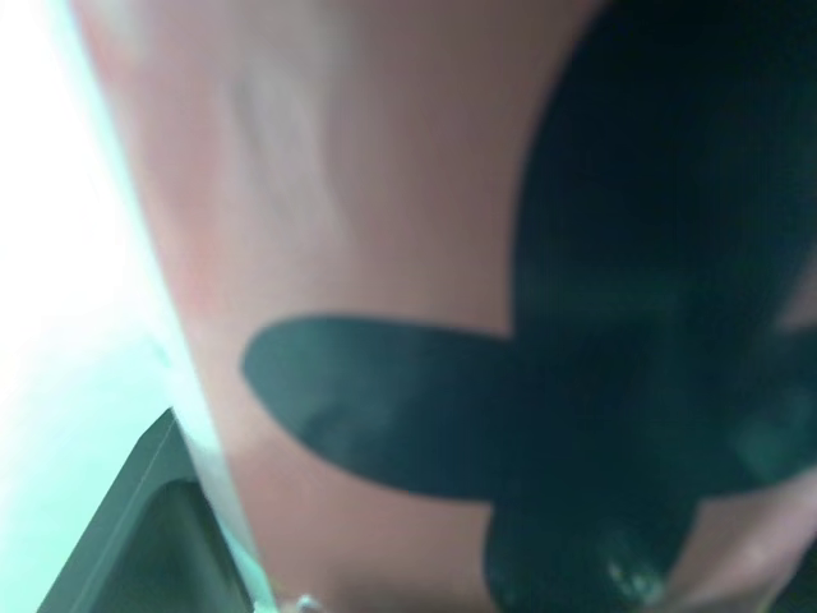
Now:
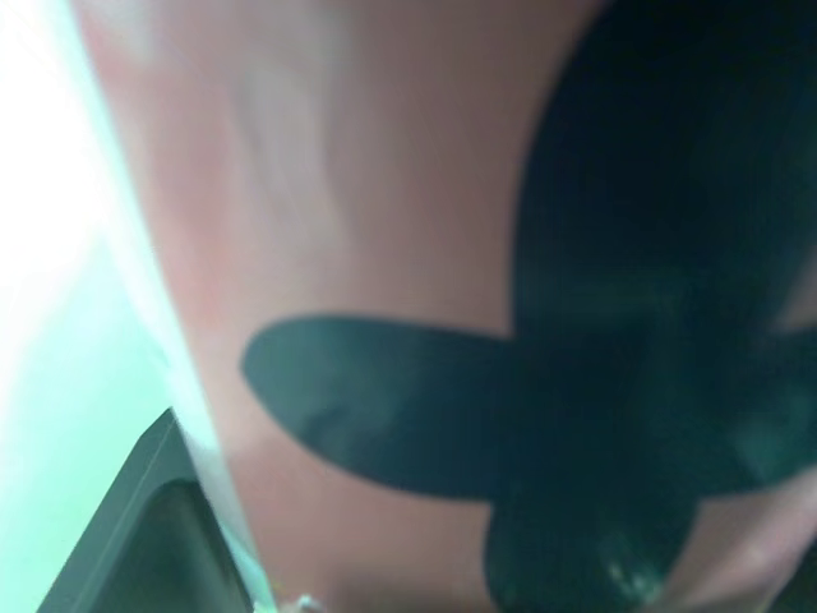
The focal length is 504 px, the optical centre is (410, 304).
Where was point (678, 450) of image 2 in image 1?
on the gripper
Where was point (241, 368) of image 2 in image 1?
moved
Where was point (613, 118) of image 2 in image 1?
on the gripper
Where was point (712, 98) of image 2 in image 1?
on the gripper
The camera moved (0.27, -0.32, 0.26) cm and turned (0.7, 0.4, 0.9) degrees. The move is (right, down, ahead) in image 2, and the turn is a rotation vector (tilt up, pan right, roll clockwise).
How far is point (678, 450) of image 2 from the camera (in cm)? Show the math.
Match in image 1: it moves with the camera, so can't triangulate
Depth ≈ 6.5 cm
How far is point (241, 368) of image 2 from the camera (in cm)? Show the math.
Match in image 1: it moved, so can't triangulate
Depth ≈ 11.4 cm
